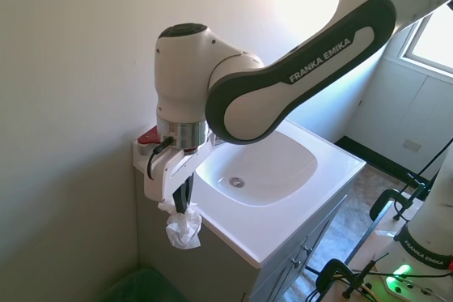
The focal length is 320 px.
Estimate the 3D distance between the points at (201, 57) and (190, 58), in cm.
1.8
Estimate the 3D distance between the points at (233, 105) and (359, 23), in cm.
17.3
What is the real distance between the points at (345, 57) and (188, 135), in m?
0.249
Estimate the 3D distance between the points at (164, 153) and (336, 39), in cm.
29.0
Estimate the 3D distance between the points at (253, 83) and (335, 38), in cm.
10.7
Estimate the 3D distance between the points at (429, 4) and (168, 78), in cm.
35.2
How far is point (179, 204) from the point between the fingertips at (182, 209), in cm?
2.3
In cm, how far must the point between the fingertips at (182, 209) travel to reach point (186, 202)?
2.9
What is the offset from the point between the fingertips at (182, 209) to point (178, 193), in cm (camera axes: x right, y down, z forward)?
-0.4, -3.3, -4.4
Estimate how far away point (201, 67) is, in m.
0.459
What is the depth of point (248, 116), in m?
0.403
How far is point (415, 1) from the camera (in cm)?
39.2
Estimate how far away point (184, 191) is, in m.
0.621
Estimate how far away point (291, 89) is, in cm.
40.0
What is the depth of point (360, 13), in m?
0.369
